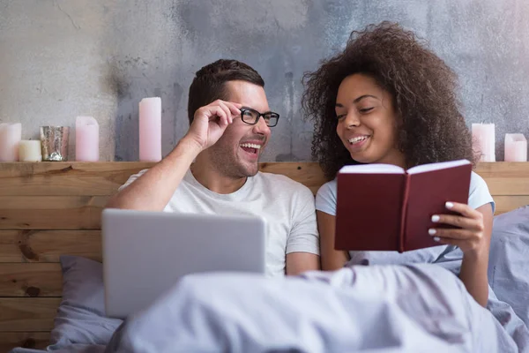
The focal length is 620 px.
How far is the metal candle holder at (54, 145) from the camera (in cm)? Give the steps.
Endpoints: (53, 125), (53, 161)
True span ≈ 12.8 cm
Span in the image = 161 - 125 = 36 px
Depth = focal length · true span / span in the image = 620 · 12.8 / 36 = 220.4 cm
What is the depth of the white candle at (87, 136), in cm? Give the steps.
Endpoints: (87, 116), (87, 161)
True span ≈ 16.5 cm
Span in the image = 161 - 116 = 45 px
Depth = focal length · true span / span in the image = 620 · 16.5 / 45 = 227.3 cm
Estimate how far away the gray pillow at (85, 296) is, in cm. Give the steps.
Endpoints: (85, 257), (85, 345)
True span ≈ 26.7 cm
Span in the image = 345 - 257 = 88 px
Depth = focal length · true span / span in the image = 620 · 26.7 / 88 = 188.1 cm
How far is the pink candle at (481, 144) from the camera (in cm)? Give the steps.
Endpoints: (483, 123), (483, 162)
True span ≈ 14.6 cm
Span in the image = 162 - 123 = 39 px
Depth = focal length · true span / span in the image = 620 · 14.6 / 39 = 232.1 cm
